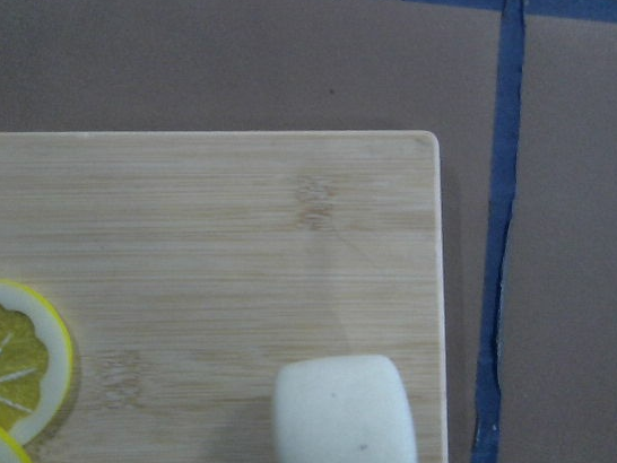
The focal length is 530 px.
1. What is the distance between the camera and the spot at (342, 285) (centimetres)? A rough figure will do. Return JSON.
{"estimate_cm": 18}
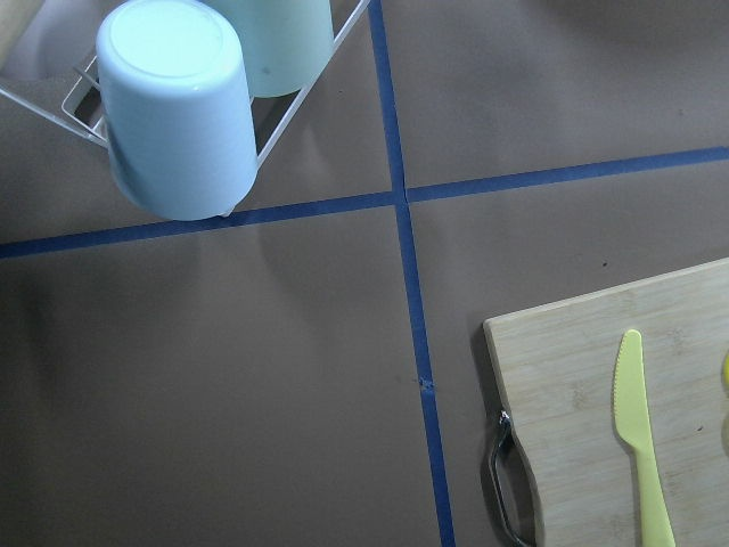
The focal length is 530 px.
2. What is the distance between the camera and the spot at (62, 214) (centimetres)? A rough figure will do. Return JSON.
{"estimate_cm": 37}
